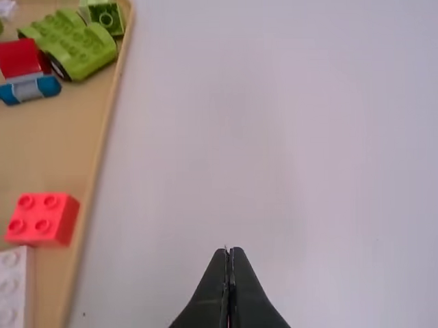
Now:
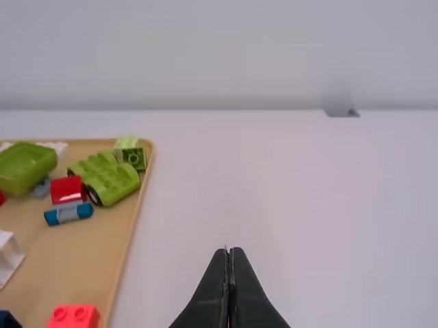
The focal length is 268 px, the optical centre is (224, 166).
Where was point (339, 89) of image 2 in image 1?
out of view
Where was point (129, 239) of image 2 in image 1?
[107, 120]
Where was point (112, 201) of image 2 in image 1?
[83, 75]
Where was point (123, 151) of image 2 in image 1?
[90, 8]
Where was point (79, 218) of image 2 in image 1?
[44, 96]
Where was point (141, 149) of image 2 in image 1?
[115, 6]
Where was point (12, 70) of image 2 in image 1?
out of view
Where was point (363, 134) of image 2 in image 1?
out of view
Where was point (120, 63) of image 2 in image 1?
out of view
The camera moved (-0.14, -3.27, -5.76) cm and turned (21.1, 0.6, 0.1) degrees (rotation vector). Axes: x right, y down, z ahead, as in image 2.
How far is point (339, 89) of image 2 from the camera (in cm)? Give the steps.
In image 1: out of view, so can't triangulate
Estimated depth: about 55.6 cm
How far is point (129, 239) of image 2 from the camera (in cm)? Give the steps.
In image 1: (107, 120)
Lens distortion: small
Corrected for the turn = (107, 120) rotated by (-21.1, -0.6, -0.1) degrees = (103, 220)
Parallax in x = 103 - 129 = -26 px
Pixels from centre = 103 - 224 = -121 px
Depth = (focal length * move right - pixels from centre * move ahead) / parallax = (268 * (-0.14) - (-121) * (-5.76)) / (-26) = (-37.52 - 696.96) / (-26) = -734.48 / (-26) = 28.2 cm
